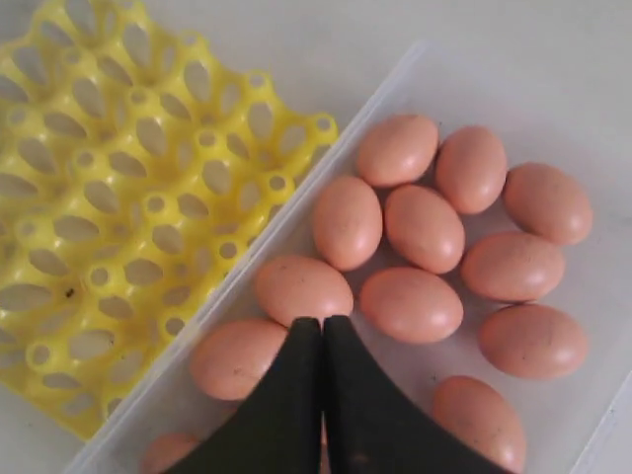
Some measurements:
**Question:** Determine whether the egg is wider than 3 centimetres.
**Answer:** Yes.

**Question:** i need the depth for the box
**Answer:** 32.3 centimetres.

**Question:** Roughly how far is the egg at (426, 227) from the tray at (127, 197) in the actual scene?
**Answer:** 17.4 centimetres.

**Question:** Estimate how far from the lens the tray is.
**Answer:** 28.9 centimetres.

